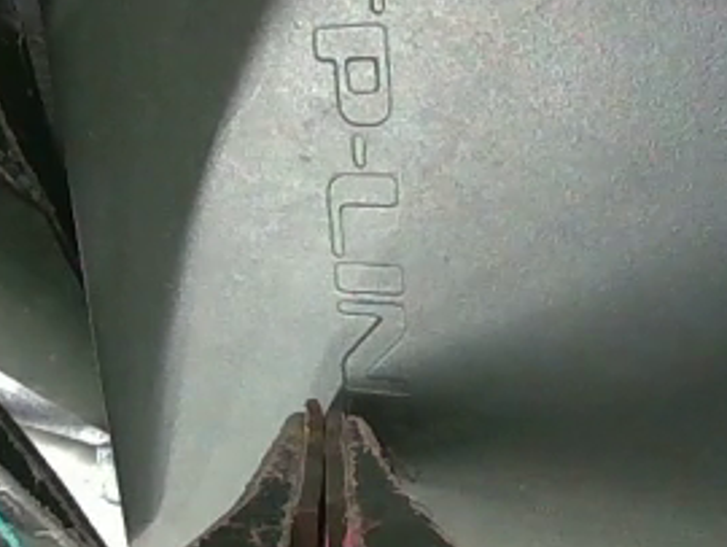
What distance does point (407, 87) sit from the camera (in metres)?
0.134

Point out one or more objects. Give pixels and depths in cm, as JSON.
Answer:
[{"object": "switch", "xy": [510, 49], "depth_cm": 12.8}]

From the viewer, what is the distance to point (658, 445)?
0.135m

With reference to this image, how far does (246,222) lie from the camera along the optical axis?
0.148 m

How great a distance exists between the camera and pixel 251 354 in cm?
15.4

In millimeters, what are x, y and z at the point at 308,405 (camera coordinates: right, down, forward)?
(-8, 19, 150)

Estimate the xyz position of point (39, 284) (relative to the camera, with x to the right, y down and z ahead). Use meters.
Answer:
(-0.053, 0.002, 0.172)

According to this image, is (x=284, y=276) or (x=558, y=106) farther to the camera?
(x=284, y=276)

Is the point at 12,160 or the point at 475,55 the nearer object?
the point at 475,55

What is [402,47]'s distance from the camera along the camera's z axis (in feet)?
0.435

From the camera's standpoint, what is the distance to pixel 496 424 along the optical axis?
0.467ft

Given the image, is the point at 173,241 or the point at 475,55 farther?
the point at 173,241

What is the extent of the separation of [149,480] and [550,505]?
0.214 feet

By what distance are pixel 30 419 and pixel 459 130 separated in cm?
12.0

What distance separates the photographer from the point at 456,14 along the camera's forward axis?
0.129 m

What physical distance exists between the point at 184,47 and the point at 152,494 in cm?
7.2

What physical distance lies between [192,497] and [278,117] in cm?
6.3

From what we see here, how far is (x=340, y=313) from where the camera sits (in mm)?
147
